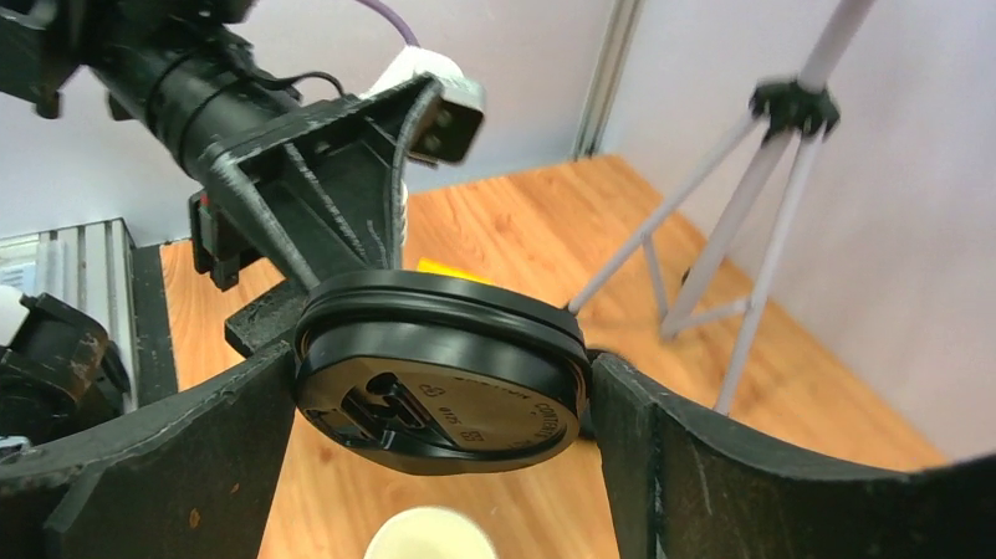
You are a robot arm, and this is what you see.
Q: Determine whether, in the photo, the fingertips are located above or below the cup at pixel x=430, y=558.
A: Above
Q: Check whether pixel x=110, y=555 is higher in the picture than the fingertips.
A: No
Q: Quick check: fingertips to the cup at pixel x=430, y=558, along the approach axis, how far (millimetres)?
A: 9 millimetres
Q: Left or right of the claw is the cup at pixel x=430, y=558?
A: Left
